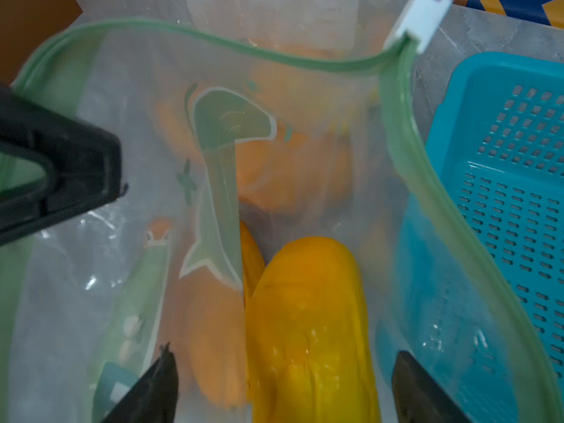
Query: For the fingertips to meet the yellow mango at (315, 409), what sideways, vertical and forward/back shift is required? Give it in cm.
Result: right: 0.9, down: 2.0 and forward: 0.1
